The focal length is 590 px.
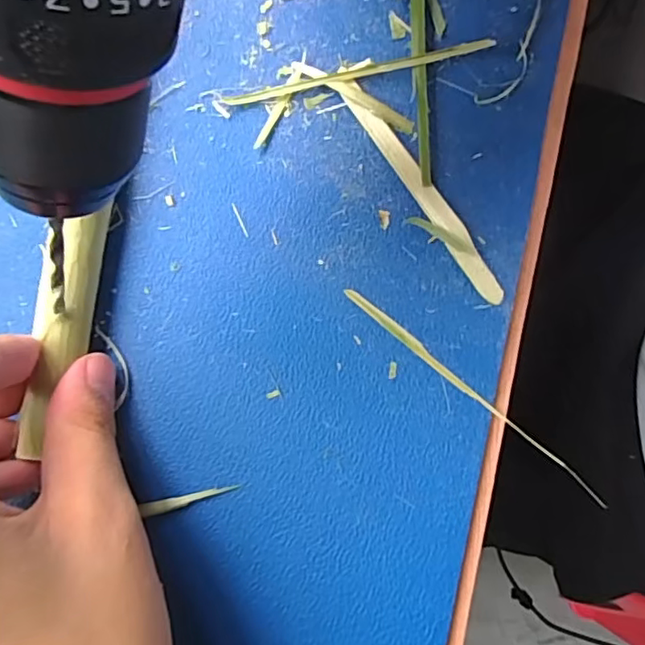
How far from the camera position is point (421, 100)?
8.57 inches

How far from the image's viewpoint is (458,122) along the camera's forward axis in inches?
8.57

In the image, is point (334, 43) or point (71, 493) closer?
point (71, 493)

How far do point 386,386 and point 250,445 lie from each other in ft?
0.16

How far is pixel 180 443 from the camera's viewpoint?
0.656 feet

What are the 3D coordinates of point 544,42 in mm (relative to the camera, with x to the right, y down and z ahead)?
(83, -105, 222)

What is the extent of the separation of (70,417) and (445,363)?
120 millimetres

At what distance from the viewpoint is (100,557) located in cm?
14.1

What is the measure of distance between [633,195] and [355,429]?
39.4 centimetres

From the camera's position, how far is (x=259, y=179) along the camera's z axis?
0.22 metres

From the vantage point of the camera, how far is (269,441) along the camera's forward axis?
199 millimetres

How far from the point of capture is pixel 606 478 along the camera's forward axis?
1.445 ft

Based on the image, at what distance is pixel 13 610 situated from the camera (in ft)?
0.40

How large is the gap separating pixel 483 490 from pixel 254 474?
0.250 feet

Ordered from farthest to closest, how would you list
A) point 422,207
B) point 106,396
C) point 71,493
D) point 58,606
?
1. point 422,207
2. point 106,396
3. point 71,493
4. point 58,606

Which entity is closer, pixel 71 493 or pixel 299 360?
pixel 71 493

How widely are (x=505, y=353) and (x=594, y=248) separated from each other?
0.33 metres

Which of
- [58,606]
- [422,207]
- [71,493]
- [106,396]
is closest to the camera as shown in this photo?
[58,606]

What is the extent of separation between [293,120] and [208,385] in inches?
4.04

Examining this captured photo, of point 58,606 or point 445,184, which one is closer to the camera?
point 58,606

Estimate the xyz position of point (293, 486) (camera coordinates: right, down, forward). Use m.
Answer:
(-0.009, 0.054, 0.196)

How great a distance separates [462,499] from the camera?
19.4cm

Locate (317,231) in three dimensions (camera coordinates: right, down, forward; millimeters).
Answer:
(-2, -33, 212)
